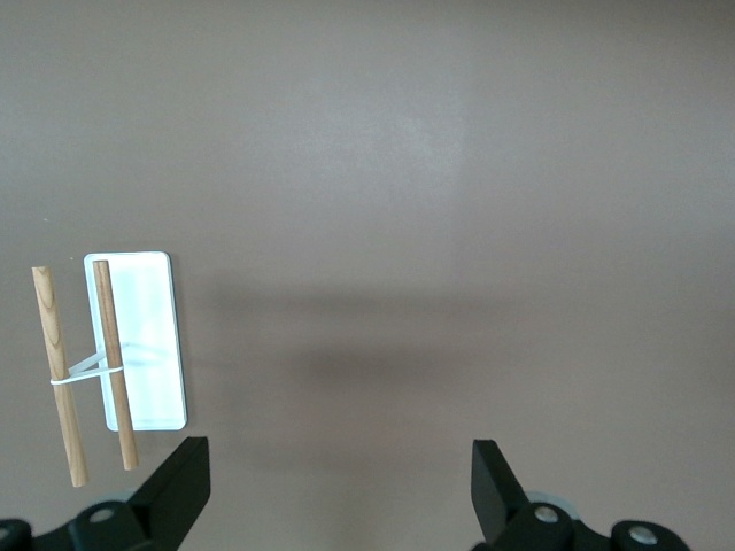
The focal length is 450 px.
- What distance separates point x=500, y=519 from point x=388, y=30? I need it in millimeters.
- 532 millimeters
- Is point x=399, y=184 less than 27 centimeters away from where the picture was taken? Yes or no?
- no
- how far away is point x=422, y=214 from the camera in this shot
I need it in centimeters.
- 55.0 centimeters
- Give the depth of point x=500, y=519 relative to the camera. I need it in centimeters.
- 11.6 centimeters
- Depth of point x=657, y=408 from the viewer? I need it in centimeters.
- 59.1 centimeters
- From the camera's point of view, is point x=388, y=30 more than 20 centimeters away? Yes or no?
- yes
